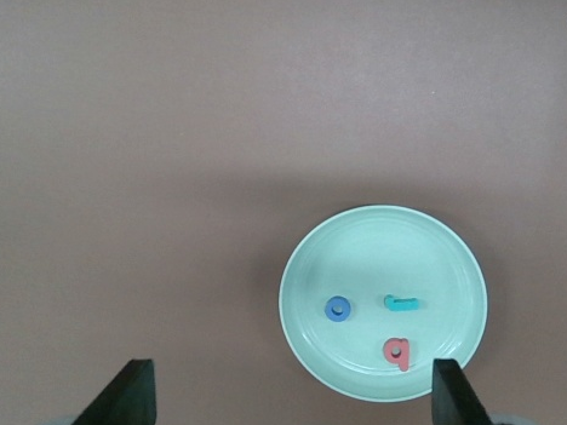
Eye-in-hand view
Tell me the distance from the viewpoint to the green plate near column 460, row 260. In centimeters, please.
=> Roughly 43.8 cm.
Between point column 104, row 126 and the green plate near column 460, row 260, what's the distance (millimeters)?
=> About 379 mm.
